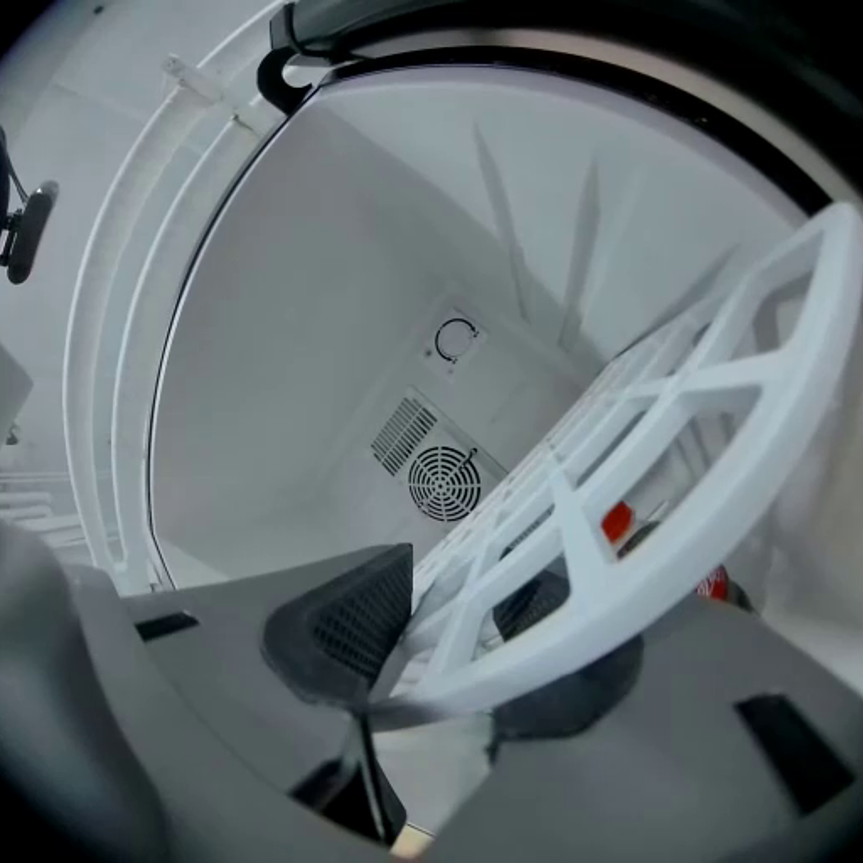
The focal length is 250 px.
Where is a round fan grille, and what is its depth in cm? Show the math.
Pixel: (445, 481)
Edges: (444, 447), (444, 521)
Span in pixels = 521 − 447 = 74 px
Physical span ≈ 7.8 cm
Depth = focal length × physical span ÷ span in pixels = 250 × 7.8 ÷ 74 = 26.4 cm
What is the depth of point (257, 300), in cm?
12.1
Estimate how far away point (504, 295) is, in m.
0.18
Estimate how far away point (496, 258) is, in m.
0.13
